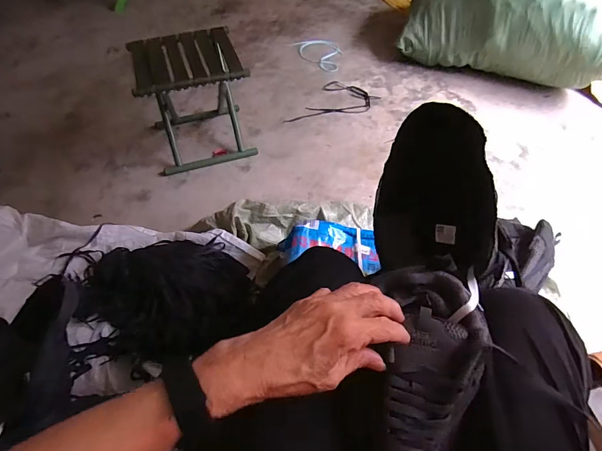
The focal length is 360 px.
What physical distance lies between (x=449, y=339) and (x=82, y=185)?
112.3 centimetres

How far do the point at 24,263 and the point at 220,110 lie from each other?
30.81 inches

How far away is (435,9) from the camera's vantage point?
137.0 cm

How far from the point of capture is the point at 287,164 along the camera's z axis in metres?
1.199

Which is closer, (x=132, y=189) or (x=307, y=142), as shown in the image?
(x=132, y=189)

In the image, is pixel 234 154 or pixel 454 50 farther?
pixel 454 50

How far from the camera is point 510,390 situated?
1.116ft

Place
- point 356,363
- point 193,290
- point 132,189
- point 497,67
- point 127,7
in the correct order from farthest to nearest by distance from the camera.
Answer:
1. point 127,7
2. point 497,67
3. point 132,189
4. point 193,290
5. point 356,363

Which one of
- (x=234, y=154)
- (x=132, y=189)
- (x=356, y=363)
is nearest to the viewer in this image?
(x=356, y=363)

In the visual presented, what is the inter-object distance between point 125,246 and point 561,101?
1.639 metres

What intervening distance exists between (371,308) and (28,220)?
1.084m

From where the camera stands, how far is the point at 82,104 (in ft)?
4.280

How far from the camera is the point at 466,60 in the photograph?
1.430 m

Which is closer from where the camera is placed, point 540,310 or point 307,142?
point 540,310

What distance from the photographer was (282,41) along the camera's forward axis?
1582 mm

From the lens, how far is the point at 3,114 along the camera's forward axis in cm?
124.7

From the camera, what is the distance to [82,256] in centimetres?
90.7

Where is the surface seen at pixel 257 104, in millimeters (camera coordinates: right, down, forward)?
(-170, -461, 1363)

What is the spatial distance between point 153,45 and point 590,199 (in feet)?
4.688

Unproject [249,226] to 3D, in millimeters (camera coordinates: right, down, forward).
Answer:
(-133, 2, 911)

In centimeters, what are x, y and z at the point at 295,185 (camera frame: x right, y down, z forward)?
(-2.0, -12.6, 113.6)

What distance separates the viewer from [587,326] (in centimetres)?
119.7

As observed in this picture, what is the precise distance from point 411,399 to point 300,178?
0.869m
